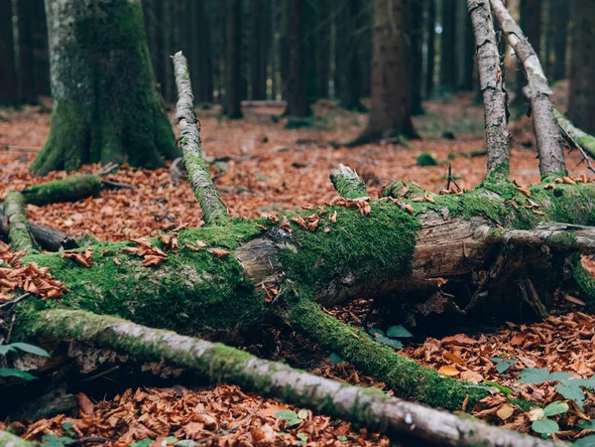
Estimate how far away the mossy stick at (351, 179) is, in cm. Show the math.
Edge pixels: (339, 163), (363, 197)
Actual size ≈ 31.8 cm
Size in the image = √((363 - 339)² + (197 - 163)²) = 42 px
Focal length ≈ 540 px
Distance from the camera = focal length · actual size / size in the image = 540 · 31.8 / 42 = 408.9 cm
